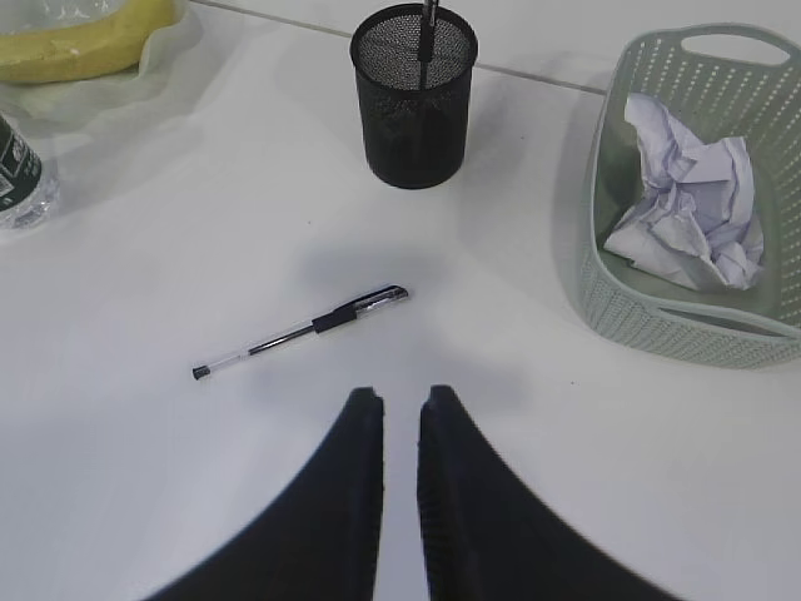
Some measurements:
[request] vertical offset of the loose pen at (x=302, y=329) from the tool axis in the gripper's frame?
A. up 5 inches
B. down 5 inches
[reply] B
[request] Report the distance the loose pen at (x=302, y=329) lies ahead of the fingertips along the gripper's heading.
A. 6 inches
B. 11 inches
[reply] B
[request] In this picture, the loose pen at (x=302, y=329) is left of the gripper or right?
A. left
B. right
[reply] A
